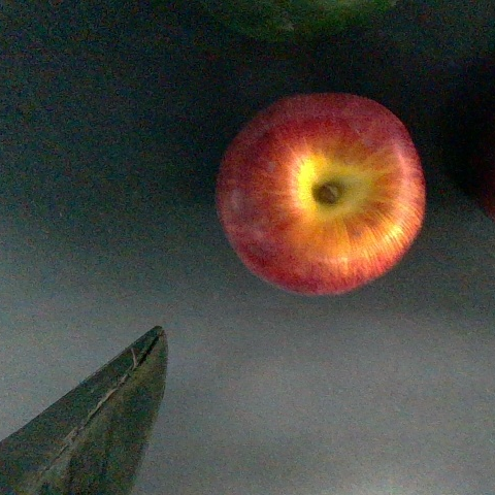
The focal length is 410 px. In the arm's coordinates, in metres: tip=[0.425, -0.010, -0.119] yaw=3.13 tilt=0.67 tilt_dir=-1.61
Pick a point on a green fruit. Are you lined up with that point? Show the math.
Green fruit: at (264, 20)
Where the gripper would land if it went straight down: (313, 328)
Gap right in the picture ≈ -0.023 m
Gap up in the picture ≈ 0.124 m
Picture right, in the arm's axes = (cos(yaw), sin(yaw)) = (cos(3.13), sin(3.13)) = (-1.000, 0.012)
Picture up, in the arm's axes = (-sin(yaw), cos(yaw)) = (-0.012, -1.000)
Move = gap right × picture right + gap up × picture up = -0.023 × (-1.000, 0.012) + 0.124 × (-0.012, -1.000) = (0.022, -0.124) m
Goal = tip + move = (0.425, -0.010) + (0.022, -0.124) = (0.447, -0.134) m
Distance to move = √(0.022² + (-0.124)²) = 0.126 m
Lined up (within 0.02 m)? 0.126 ≥ 0.02, so no
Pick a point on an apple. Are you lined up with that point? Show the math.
Apple: at (321, 185)
Where the gripper would land if it went straight down: (313, 328)
Gap right in the picture ≈ -0.002 m
Gap up in the picture ≈ 0.049 m
Picture right, in the arm's axes = (cos(yaw), sin(yaw)) = (cos(3.13), sin(3.13)) = (-1.000, 0.012)
Picture up, in the arm's axes = (-sin(yaw), cos(yaw)) = (-0.012, -1.000)
Move = gap right × picture right + gap up × picture up = -0.002 × (-1.000, 0.012) + 0.049 × (-0.012, -1.000) = (0.001, -0.049) m
Goal = tip + move = (0.425, -0.010) + (0.001, -0.049) = (0.426, -0.059) m
Distance to move = √(0.001² + (-0.049)²) = 0.049 m
Lined up (within 0.02 m)? 0.049 ≥ 0.02, so no
